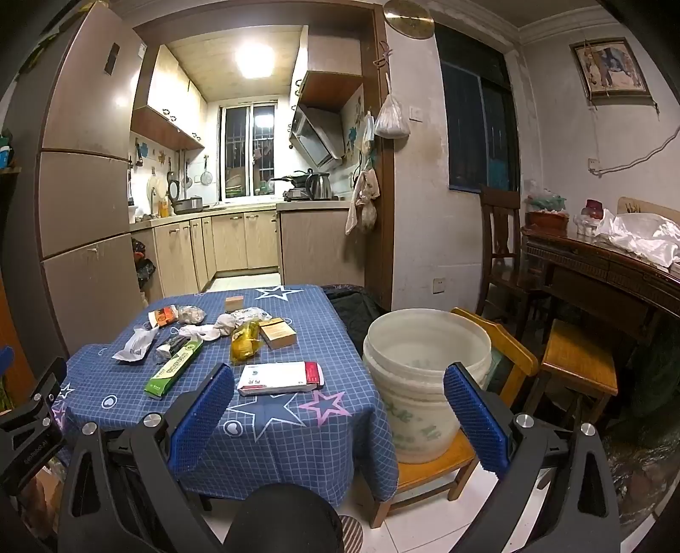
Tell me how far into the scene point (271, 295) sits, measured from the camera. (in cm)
78.7
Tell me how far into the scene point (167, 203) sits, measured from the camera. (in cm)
227.6
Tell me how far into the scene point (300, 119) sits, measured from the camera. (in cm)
203.9
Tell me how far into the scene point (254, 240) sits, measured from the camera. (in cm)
288.5
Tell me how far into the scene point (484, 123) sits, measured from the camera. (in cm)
136.1
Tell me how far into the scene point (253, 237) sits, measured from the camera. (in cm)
287.5
